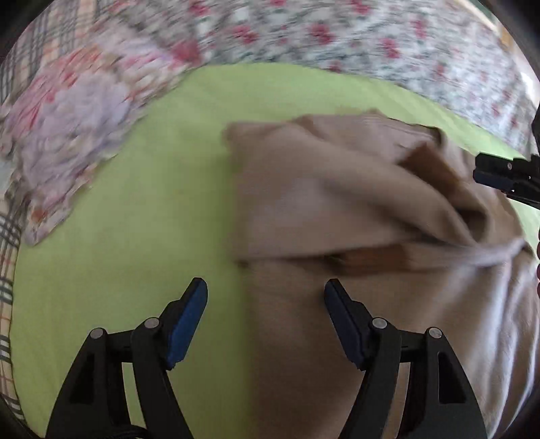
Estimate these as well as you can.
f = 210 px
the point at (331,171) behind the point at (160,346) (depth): 0.07 meters
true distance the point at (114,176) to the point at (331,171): 0.25 meters
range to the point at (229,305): 0.14 meters
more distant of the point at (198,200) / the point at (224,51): the point at (224,51)
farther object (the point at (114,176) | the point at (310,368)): the point at (114,176)
